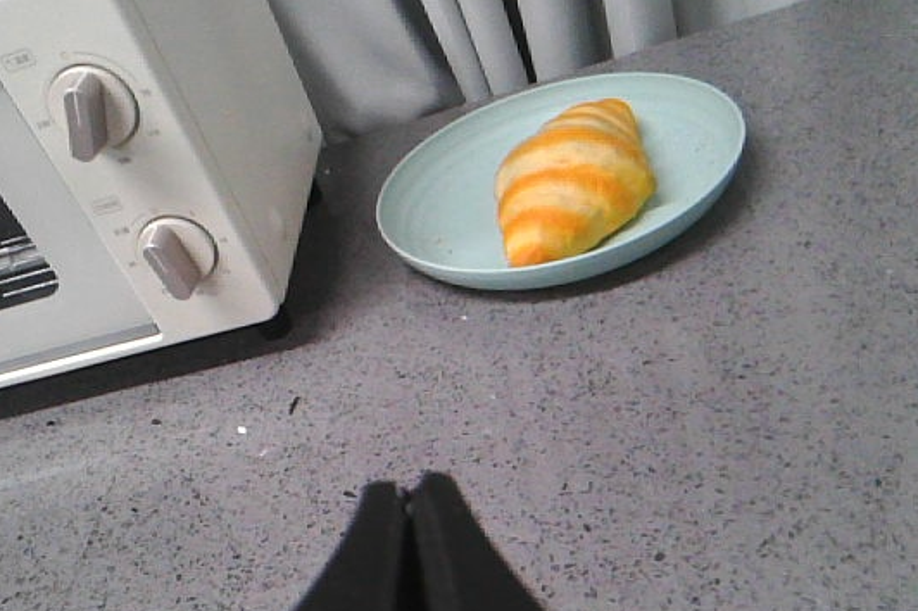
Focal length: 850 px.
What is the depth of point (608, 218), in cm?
42.5
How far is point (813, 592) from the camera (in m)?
0.266
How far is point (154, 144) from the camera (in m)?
0.370
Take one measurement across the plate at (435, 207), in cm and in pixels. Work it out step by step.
True span: about 19.6 cm
Edges: (382, 234), (744, 130)
Apparent span = sqrt((744 - 382)^2 + (234 - 130)^2) = 377 px
